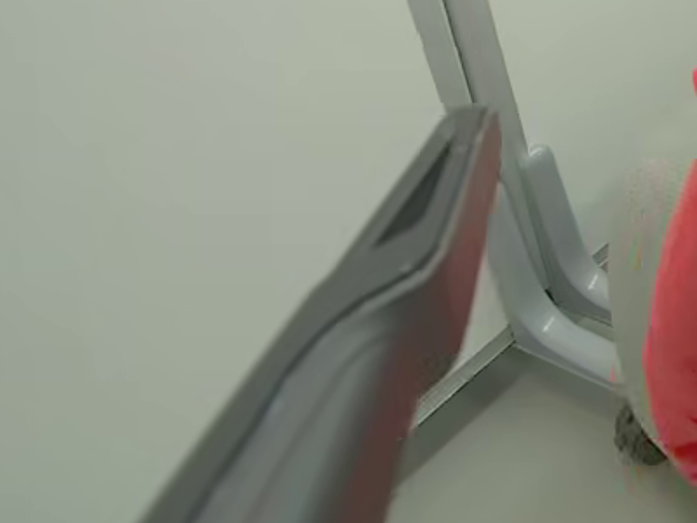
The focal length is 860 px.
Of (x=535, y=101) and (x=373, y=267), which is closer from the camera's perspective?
(x=373, y=267)

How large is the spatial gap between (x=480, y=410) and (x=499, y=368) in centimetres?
5.8

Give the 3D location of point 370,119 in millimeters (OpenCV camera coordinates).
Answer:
(16, -116, 736)

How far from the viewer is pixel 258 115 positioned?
0.687m

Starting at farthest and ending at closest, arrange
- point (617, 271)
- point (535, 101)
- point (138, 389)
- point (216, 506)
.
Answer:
point (535, 101)
point (138, 389)
point (617, 271)
point (216, 506)

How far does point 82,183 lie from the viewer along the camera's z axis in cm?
64.1

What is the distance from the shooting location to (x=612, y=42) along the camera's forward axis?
0.859m

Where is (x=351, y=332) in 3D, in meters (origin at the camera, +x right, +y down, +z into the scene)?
(0.001, 0.006, 0.077)

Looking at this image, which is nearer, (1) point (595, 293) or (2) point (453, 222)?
(2) point (453, 222)

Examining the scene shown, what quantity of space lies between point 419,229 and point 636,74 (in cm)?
87.4

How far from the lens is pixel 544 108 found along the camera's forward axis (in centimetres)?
83.5

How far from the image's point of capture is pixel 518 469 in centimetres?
82.6

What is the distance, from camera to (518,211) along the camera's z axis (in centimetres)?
83.9

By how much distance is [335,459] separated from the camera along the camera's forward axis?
0.235ft

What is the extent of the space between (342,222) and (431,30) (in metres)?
0.179

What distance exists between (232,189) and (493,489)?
0.361 meters

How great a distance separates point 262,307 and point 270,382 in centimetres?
65.9

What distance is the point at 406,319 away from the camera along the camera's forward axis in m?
0.081

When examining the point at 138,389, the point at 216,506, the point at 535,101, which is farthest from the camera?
the point at 535,101

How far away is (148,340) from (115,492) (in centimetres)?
10.9

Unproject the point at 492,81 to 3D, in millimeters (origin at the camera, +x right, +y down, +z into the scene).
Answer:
(126, -164, 793)

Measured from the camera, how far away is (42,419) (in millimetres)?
675
